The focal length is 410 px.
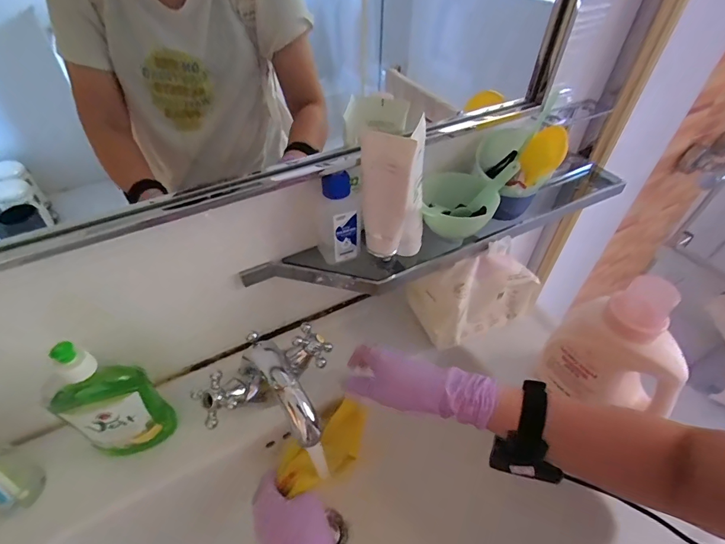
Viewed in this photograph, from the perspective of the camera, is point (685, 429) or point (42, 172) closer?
point (685, 429)

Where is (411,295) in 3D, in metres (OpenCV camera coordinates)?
(0.073, 0.036, 0.605)

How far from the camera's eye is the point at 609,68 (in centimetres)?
62.4

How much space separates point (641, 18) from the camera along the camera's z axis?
566 millimetres

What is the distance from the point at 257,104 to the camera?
81.3cm

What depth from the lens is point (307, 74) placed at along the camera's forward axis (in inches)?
32.88

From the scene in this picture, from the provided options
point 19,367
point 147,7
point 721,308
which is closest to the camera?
point 19,367

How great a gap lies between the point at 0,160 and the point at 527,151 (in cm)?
243.7

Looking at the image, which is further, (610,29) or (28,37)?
(28,37)

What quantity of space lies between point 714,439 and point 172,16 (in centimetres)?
87.3

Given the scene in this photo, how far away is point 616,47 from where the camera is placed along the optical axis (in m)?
0.588

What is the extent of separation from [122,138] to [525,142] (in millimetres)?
684

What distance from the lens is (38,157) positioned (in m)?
2.072

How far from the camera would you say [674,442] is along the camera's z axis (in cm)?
36.2

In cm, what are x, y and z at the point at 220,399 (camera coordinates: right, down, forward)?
(-16.6, 15.1, 47.1)

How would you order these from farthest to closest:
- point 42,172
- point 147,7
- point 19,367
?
point 42,172
point 147,7
point 19,367

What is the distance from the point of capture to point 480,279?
57.9 cm

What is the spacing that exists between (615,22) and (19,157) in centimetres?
255.2

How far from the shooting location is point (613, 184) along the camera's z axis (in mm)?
645

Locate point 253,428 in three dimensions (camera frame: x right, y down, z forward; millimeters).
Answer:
(-142, 206, 523)

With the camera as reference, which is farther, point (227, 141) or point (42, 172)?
point (42, 172)

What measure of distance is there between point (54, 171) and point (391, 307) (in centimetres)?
230.7

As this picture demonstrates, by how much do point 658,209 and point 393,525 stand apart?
1.062 m
